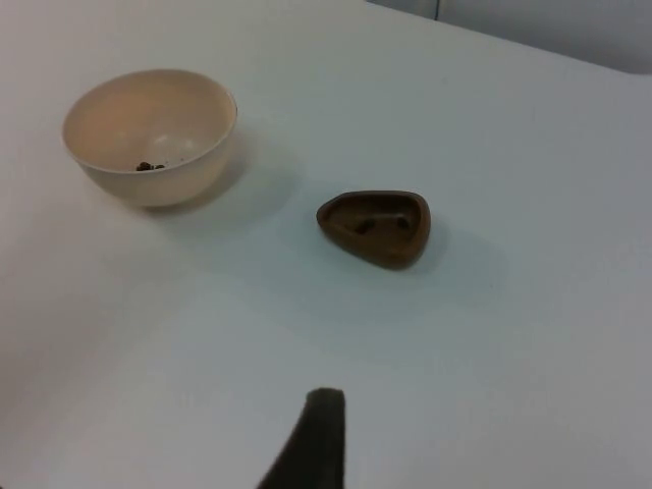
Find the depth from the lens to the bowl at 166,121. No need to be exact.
60 cm
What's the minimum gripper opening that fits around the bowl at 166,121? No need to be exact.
14 cm
